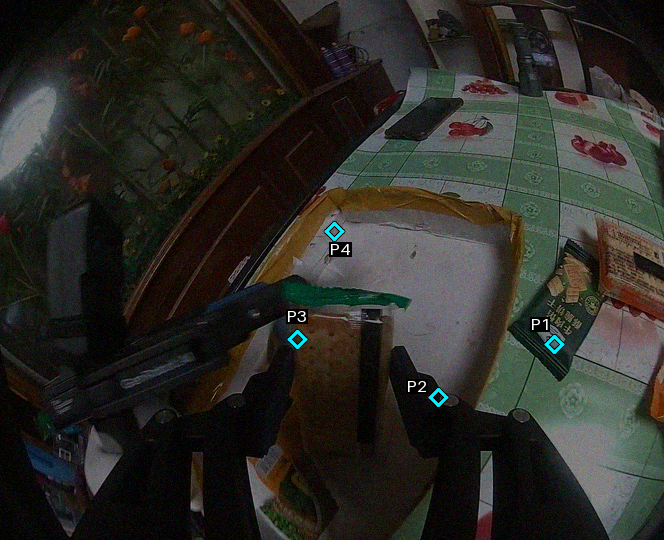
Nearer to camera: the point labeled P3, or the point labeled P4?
the point labeled P3
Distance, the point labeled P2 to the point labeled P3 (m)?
0.064 m
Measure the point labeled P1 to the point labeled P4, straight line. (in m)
0.222 m
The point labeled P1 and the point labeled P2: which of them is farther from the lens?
the point labeled P1
